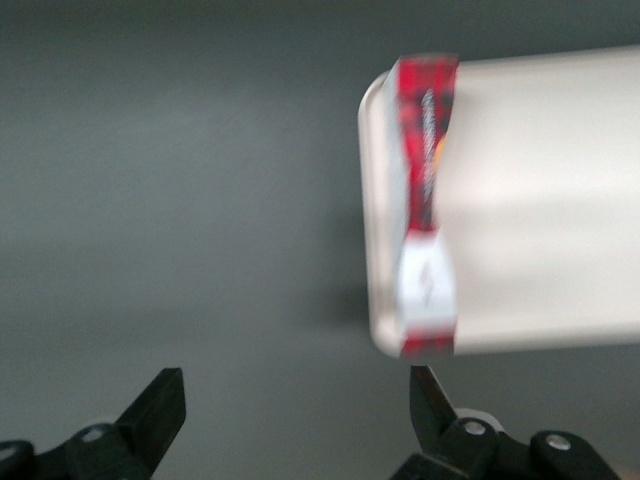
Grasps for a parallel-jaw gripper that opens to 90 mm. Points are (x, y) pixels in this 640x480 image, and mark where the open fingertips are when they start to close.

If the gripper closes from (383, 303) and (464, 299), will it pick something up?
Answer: No

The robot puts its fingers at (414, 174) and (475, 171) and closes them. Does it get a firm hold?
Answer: No

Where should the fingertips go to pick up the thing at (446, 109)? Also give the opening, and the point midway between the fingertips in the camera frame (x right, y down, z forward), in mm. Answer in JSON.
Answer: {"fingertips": [[387, 216], [445, 213]], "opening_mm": 56, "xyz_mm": [90, -29, 375]}

